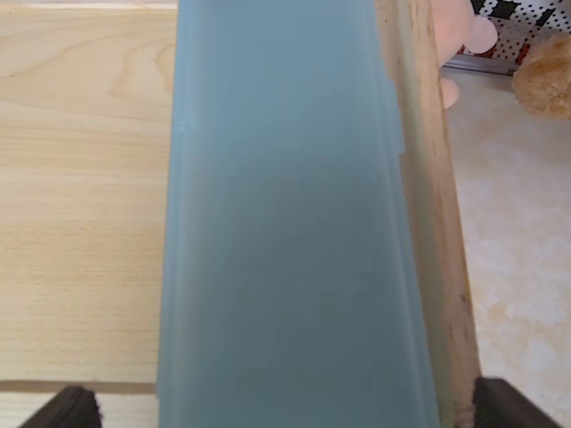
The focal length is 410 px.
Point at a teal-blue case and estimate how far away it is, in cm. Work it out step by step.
Pixel: (293, 204)
Edge pixels: (166, 217), (407, 217)
Apparent span = 407 − 166 = 241 px
Real span ≈ 7.8 cm
Distance from the camera = focal length × real span ÷ apparent span = 410 × 7.8 ÷ 241 = 13.3 cm
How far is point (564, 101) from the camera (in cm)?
30.8
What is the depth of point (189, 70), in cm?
15.1
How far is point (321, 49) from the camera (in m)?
0.156
